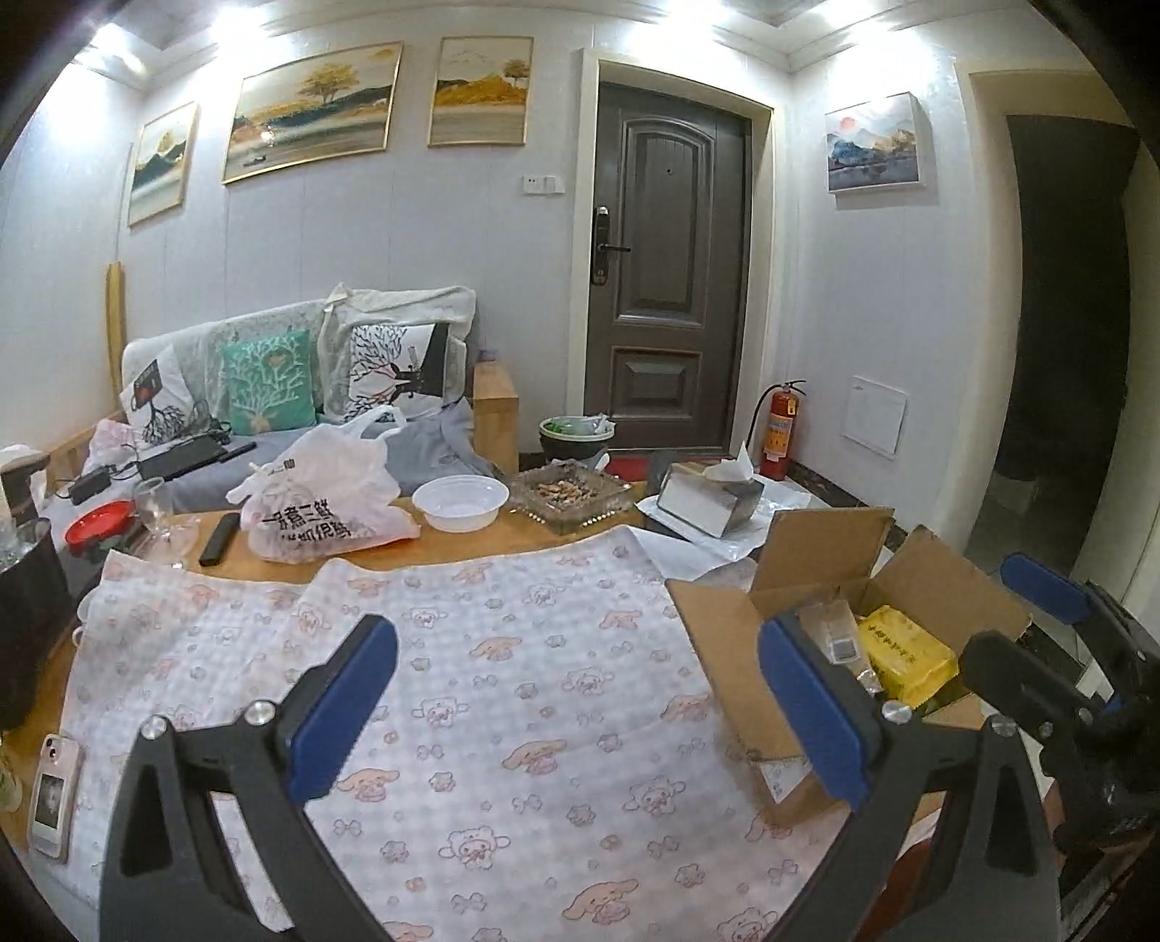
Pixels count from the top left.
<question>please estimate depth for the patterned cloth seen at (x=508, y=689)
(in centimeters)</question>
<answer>36.6cm or so.</answer>
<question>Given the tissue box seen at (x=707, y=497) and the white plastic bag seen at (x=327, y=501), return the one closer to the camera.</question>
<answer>The white plastic bag sits closer.</answer>
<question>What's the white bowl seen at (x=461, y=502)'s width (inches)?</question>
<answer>Just about 5.3in.</answer>
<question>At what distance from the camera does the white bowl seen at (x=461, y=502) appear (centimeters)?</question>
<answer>It's 63.5cm away.</answer>
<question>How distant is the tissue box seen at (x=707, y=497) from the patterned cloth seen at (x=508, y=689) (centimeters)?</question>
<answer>I get 33.3cm.</answer>
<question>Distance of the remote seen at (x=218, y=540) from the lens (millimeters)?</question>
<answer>The depth is 516mm.</answer>
